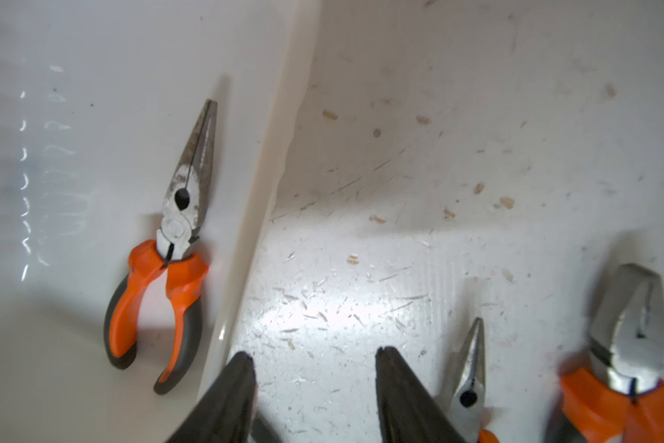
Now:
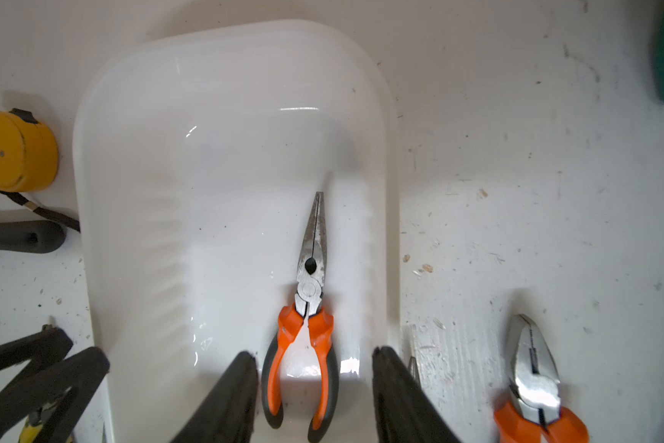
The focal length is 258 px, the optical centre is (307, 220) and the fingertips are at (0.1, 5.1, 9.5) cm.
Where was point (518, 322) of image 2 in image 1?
[628, 274]
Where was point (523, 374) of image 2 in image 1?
[623, 338]
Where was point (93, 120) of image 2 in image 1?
out of view
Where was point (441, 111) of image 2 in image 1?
out of view
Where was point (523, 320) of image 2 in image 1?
[639, 272]
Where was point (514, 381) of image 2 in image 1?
[608, 346]
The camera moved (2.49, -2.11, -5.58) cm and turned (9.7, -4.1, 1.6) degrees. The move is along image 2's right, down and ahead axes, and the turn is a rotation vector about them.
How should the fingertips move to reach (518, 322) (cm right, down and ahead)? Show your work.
Match in image 1: (628, 274)
Lens distortion: small
Corrected for the turn = (628, 274) rotated by (-9.7, 4.1, -1.6) degrees = (702, 319)
Shift in x = 702 - 518 = 184 px
Pixels from centre = 702 - 307 = 395 px
Depth = (focal length * move right - pixels from centre * move ahead) / shift = (258 * 2.49 - 395 * (-5.58)) / 184 = (642.42 - (-2204.1)) / 184 = 2846.52 / 184 = 15.5 cm
Right of the camera ~ 12.7 cm
Down from the camera ~ 5.7 cm
From the fingertips = (right, down, depth) - fingertips = (12.7, 5.7, 15.5) - (0.1, 5.1, 9.5) = (12.6, 0.6, 6.0) cm
Between the fingers? no
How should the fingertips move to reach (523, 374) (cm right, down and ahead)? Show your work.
Match in image 1: (623, 338)
Lens distortion: small
Corrected for the turn = (623, 338) rotated by (-9.7, 4.1, -1.6) degrees = (717, 401)
Shift in x = 717 - 523 = 194 px
Pixels from centre = 717 - 307 = 410 px
Depth = (focal length * move right - pixels from centre * move ahead) / shift = (258 * 2.49 - 410 * (-5.58)) / 194 = (642.42 - (-2287.8)) / 194 = 2930.22 / 194 = 15.1 cm
Right of the camera ~ 12.6 cm
Down from the camera ~ 8.4 cm
From the fingertips = (right, down, depth) - fingertips = (12.6, 8.4, 15.1) - (0.1, 5.1, 9.5) = (12.5, 3.3, 5.6) cm
Between the fingers? no
